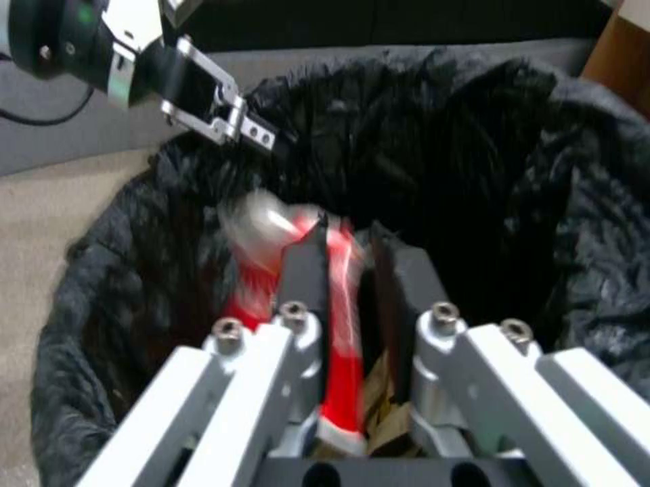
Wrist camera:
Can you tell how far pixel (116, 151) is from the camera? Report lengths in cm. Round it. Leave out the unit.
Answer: 78
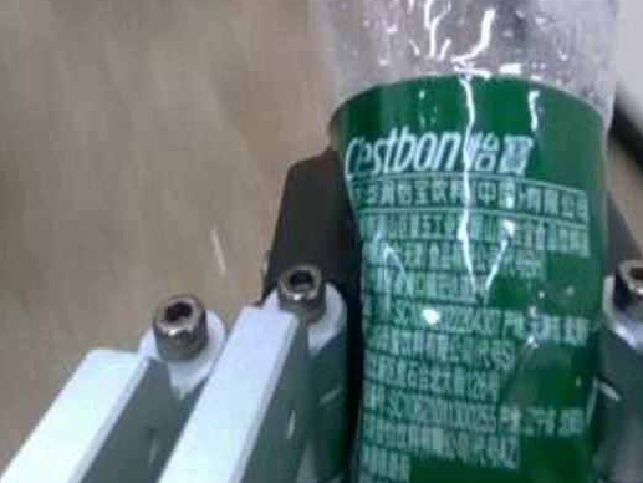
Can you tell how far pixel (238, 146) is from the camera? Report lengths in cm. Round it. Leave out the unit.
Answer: 64
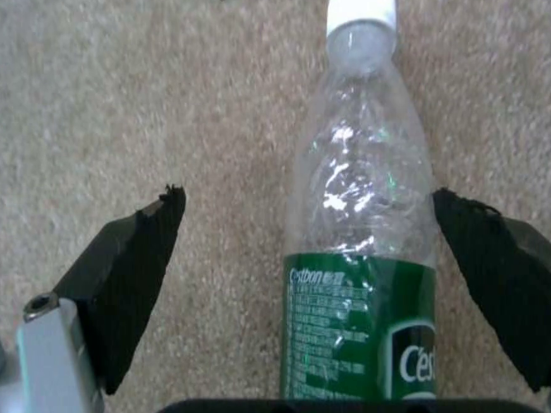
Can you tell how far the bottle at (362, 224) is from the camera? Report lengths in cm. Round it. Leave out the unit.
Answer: 11
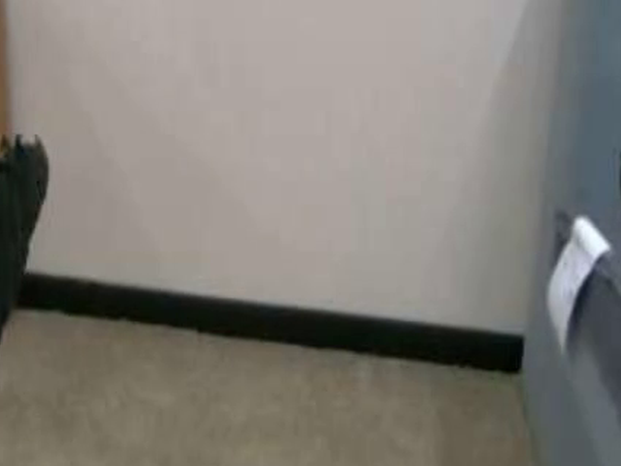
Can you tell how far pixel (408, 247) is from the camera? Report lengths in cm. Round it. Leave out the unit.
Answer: 111
